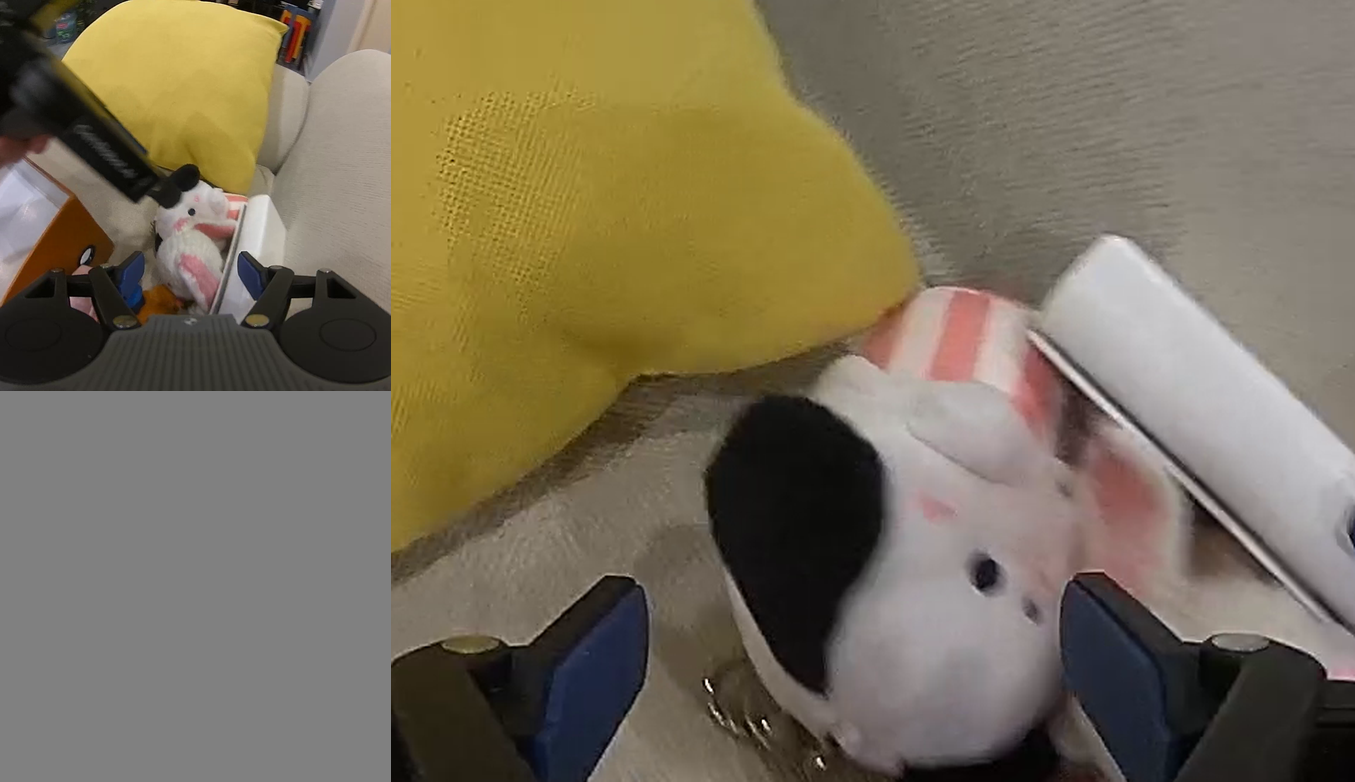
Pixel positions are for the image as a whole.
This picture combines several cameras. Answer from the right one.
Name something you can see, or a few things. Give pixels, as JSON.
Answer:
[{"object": "white flat box", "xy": [1226, 450]}, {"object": "white plush toy", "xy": [927, 605]}]

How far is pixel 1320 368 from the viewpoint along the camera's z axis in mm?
213

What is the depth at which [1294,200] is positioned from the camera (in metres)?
0.202

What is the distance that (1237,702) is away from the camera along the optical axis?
0.089 m

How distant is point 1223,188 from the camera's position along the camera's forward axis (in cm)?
21.3

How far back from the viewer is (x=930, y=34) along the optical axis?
25.1 cm

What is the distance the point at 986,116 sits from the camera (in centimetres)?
24.9

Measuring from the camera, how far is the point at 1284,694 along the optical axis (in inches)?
3.54

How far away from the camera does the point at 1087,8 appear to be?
21.8 centimetres
